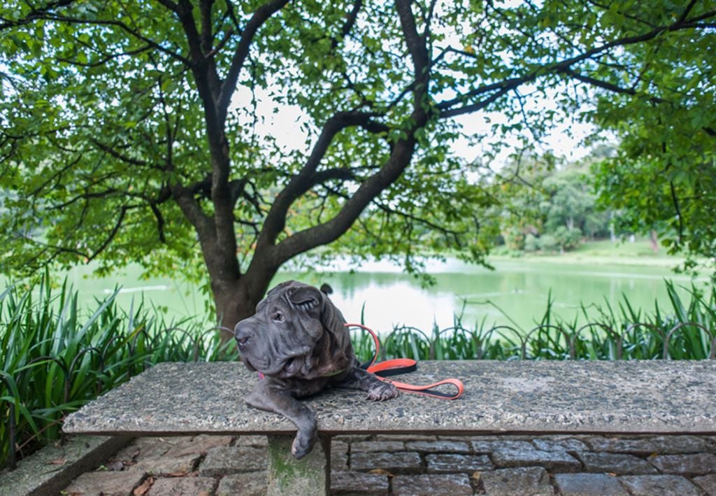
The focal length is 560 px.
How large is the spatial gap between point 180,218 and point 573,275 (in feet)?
60.5

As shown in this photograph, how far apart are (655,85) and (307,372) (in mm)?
5105

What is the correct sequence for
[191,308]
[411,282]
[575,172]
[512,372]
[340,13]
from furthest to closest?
[575,172]
[411,282]
[191,308]
[340,13]
[512,372]

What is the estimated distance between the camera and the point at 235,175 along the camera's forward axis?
7023 millimetres

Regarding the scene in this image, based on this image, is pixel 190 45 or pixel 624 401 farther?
pixel 190 45

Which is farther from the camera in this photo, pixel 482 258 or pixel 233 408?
pixel 482 258

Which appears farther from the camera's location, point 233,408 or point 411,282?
point 411,282

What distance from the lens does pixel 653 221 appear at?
7.13m

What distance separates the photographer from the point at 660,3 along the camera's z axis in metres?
3.81

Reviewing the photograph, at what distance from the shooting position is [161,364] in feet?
10.5

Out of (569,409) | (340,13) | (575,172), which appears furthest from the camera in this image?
(575,172)

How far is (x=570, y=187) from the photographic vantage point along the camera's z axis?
32.5m

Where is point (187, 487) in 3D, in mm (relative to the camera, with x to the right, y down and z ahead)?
(-846, 1191, 2805)

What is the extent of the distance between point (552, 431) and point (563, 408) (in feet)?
0.34

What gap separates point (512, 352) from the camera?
5.04m

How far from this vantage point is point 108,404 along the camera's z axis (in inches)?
89.1

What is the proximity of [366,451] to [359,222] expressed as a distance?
4429mm

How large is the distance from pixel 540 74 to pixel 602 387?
2.61m

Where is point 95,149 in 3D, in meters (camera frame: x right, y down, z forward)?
(-2.65, -0.99, 5.70)

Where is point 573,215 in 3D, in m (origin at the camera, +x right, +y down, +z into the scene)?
(12.59, -1.88, 33.06)

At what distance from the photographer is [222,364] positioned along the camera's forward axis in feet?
10.6

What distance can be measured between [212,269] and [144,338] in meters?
1.76

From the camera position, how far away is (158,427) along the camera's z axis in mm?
2031
